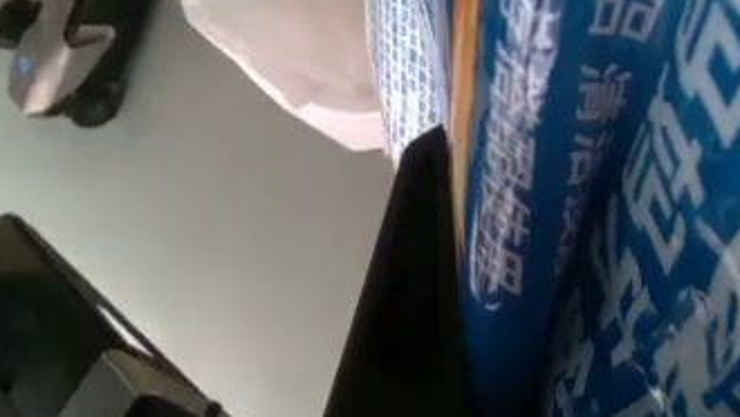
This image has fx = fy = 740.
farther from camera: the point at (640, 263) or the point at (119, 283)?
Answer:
the point at (119, 283)
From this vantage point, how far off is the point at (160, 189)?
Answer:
1.82 meters
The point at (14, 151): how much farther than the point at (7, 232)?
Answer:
1.72 meters
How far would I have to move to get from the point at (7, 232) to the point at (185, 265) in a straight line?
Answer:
1.17 meters
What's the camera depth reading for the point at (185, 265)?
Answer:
1.74 meters
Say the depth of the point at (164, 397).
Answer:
0.46 meters
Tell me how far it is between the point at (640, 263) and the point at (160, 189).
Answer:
1.84 meters
